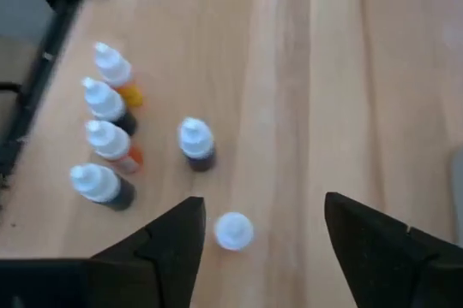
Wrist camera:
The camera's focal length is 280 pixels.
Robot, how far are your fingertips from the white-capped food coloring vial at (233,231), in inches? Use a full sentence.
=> The straight-line distance between the gripper tips and the white-capped food coloring vial at (233,231) is 0.9 inches.
